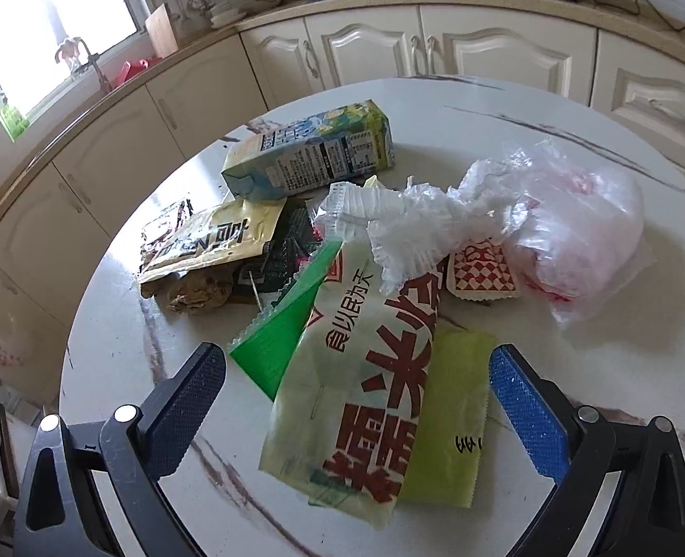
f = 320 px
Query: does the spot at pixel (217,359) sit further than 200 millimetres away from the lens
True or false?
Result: false
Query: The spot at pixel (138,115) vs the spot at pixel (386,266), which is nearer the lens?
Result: the spot at pixel (386,266)
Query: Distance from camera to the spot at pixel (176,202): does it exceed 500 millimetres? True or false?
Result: false
